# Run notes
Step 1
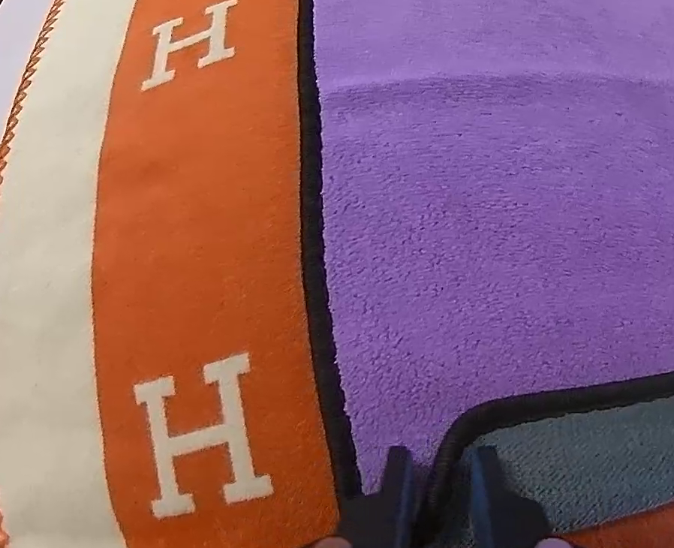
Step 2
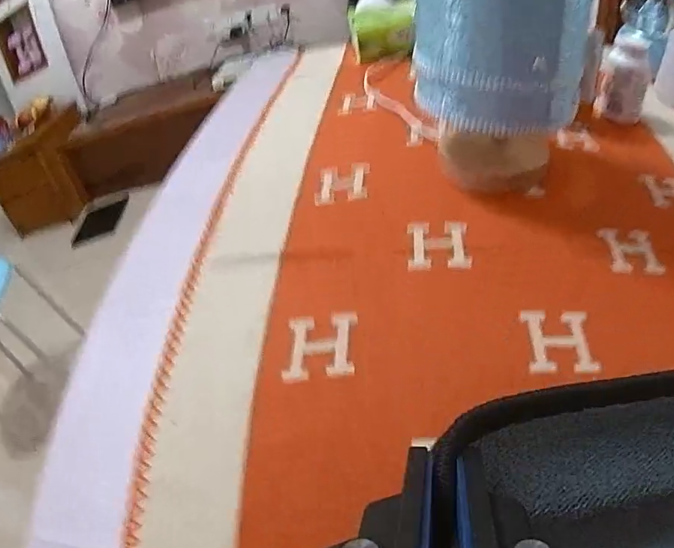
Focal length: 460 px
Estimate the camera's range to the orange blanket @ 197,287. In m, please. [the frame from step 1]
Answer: 0.154 metres
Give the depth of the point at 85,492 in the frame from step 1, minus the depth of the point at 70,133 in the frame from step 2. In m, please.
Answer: -1.774 metres
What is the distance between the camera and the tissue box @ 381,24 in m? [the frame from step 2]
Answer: 0.590 metres
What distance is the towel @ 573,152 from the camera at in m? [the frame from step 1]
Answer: 0.148 metres
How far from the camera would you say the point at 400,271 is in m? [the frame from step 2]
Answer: 0.321 metres
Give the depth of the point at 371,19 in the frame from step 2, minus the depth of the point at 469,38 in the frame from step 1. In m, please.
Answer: 0.427 metres
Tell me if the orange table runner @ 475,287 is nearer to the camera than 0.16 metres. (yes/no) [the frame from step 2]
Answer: no
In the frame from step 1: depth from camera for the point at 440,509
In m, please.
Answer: 0.115 metres
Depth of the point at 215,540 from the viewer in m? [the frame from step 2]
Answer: 0.214 metres
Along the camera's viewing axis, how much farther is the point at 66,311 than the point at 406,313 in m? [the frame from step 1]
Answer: 0.023 metres
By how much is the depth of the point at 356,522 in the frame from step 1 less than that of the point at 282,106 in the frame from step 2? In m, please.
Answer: 0.472 metres
